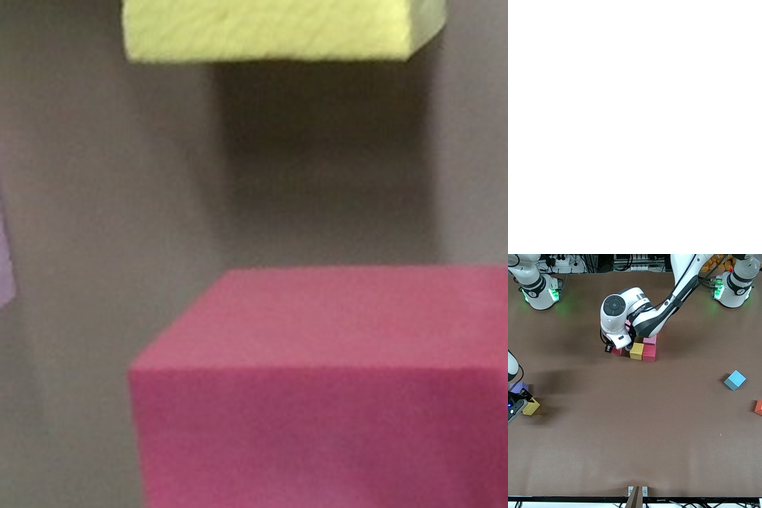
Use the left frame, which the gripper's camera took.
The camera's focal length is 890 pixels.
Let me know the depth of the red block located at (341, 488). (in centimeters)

12.7 cm

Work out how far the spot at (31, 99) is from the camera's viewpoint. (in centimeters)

26.9 cm

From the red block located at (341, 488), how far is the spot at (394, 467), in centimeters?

0.8 cm

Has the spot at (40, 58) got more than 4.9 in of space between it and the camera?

yes

